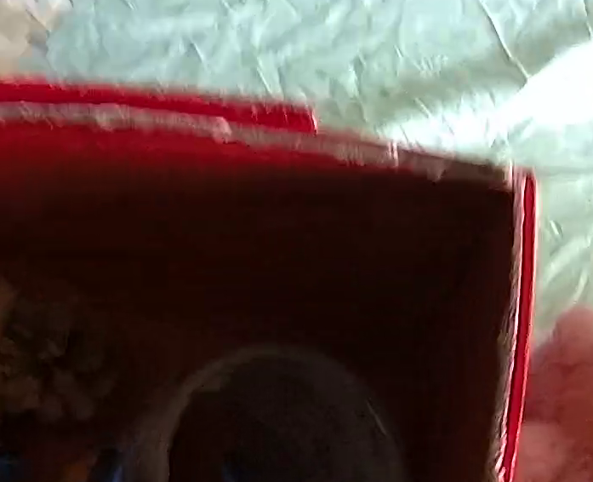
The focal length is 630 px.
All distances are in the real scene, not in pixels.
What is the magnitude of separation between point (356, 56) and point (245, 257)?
0.157 m

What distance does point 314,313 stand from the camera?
251 millimetres

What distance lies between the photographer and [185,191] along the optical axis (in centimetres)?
17.7

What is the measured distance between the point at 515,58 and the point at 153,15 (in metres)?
0.200

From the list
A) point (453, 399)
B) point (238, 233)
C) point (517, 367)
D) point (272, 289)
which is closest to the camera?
point (517, 367)

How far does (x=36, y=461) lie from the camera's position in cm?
21.8

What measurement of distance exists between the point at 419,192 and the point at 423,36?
8.09 inches

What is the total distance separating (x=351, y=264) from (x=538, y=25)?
0.735ft

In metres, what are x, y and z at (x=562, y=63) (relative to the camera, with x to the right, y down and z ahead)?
(0.149, -0.099, 0.321)

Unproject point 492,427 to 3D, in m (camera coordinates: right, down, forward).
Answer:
(0.040, 0.036, 0.119)

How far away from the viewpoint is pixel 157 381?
0.245 metres

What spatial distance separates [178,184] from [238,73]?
0.527ft

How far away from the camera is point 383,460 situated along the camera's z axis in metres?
0.172

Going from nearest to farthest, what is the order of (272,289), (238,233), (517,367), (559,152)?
(517,367) → (238,233) → (272,289) → (559,152)

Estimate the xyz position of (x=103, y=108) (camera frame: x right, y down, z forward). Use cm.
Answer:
(-4.7, -3.3, 15.0)

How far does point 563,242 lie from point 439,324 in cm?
10.8

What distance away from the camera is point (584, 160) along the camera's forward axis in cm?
29.7

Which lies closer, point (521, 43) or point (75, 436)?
point (75, 436)

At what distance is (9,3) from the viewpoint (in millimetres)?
350

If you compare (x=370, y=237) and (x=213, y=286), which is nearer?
(x=370, y=237)

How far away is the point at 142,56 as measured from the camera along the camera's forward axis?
326 millimetres

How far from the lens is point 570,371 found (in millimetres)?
201

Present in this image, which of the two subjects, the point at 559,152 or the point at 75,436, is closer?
the point at 75,436
